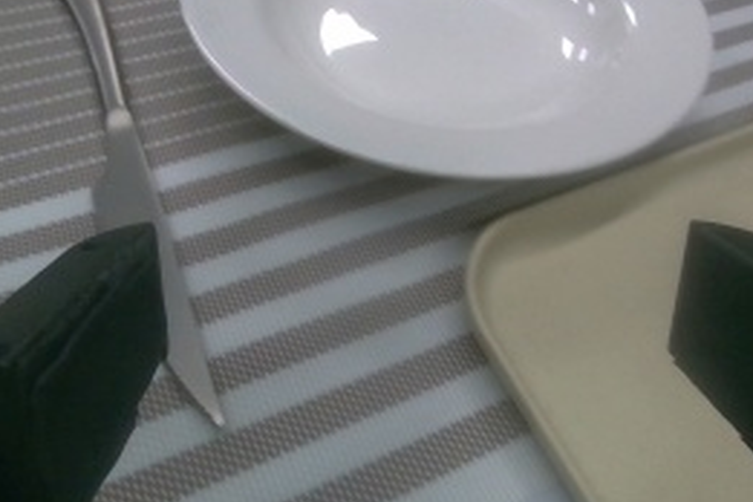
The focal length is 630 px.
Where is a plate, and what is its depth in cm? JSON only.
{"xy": [445, 10], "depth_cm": 28.8}
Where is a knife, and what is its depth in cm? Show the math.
Pixel: (125, 177)
Endpoints: (96, 209), (157, 191)
Size in the image = sqrt((157 - 96)**2 + (209 - 191)**2) = 64 px
Actual size ~ 2.1 cm
Depth = focal length * actual size / size in the image = 630 * 2.1 / 64 = 20.7 cm
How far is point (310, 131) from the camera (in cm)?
19.6
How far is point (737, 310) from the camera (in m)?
0.080
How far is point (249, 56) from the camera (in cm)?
22.3
